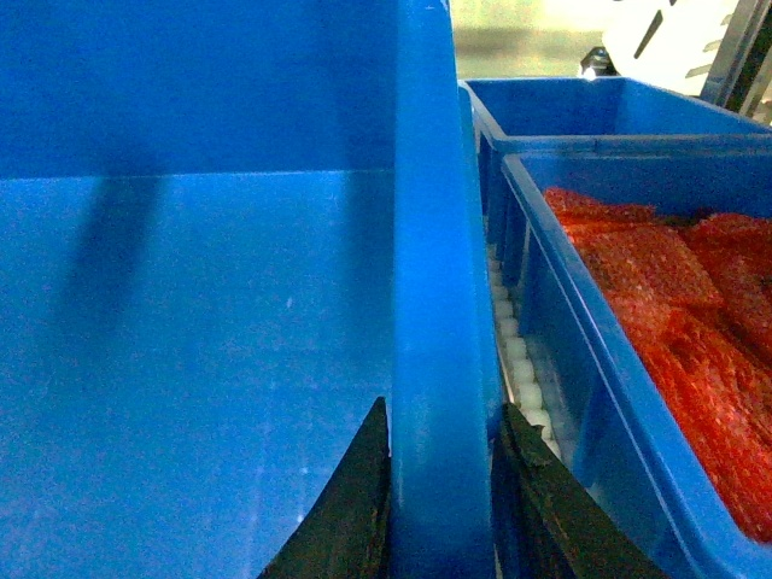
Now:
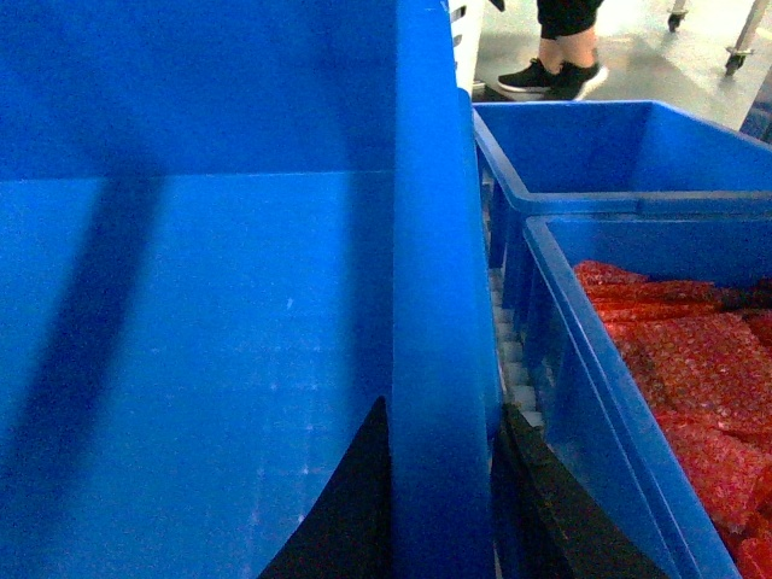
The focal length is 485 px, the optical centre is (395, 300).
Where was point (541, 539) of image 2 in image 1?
on the gripper
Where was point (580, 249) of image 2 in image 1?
[549, 181]
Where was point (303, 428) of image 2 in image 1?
moved
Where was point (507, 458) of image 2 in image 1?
on the gripper
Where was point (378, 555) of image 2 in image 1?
on the gripper
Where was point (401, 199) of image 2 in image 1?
on the gripper
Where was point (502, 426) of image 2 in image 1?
on the gripper
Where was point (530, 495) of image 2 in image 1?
on the gripper
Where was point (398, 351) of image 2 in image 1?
on the gripper
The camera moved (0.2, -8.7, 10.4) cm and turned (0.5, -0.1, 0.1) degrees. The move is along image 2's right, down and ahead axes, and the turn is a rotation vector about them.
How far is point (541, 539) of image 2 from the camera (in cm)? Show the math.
In image 1: it moves with the camera, so can't triangulate
Estimated depth ≈ 7.3 cm
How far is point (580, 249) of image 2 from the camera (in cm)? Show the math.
In image 1: (549, 181)
Lens distortion: small
With the camera's turn undone = (549, 181) rotated by (-0.5, 0.1, -0.1) degrees = (549, 185)
Disparity in y = 185 - 249 = -64 px
Pixels from centre = 185 - 300 = -115 px
Depth = (focal length · move down - pixels from centre · move ahead) / disparity = (485 · (-8.7) - (-115) · 10.4) / (-64) = (-4219.5 - (-1196)) / (-64) = -3023.5 / (-64) = 47.2 cm
